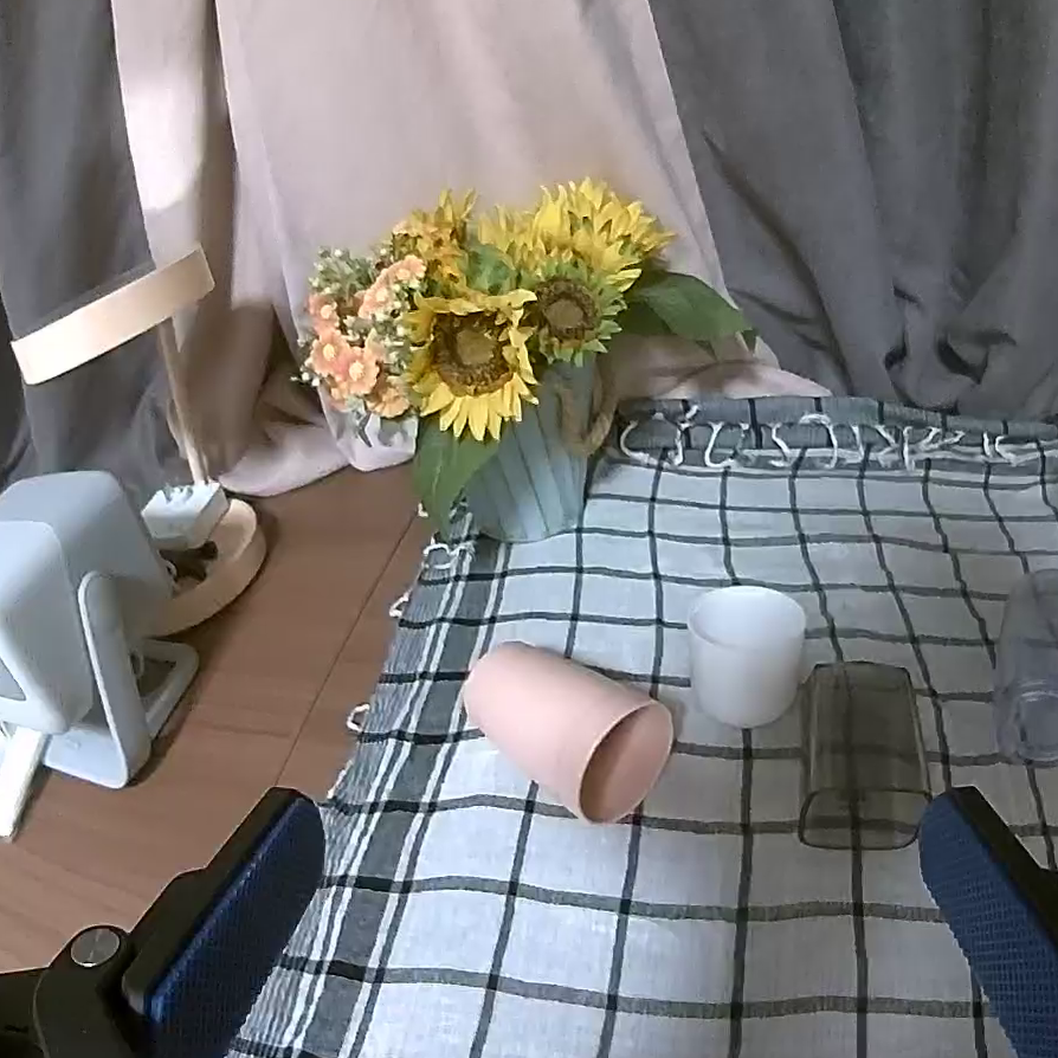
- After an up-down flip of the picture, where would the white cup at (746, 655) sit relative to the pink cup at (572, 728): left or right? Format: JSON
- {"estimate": "right"}
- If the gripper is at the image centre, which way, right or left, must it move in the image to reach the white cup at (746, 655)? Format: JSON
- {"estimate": "right"}
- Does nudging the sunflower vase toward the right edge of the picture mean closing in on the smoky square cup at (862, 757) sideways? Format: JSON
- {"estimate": "yes"}
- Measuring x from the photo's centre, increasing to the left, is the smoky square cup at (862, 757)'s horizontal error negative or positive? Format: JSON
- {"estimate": "negative"}
